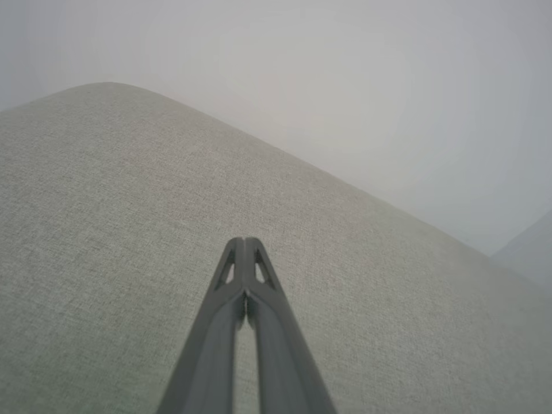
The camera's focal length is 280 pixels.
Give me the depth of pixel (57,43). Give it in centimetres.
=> ~50.7 centimetres
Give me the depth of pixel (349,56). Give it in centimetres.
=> ~54.1 centimetres
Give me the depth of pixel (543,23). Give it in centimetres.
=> ~48.8 centimetres
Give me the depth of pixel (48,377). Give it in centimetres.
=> ~14.0 centimetres
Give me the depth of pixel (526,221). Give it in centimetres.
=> ~75.9 centimetres
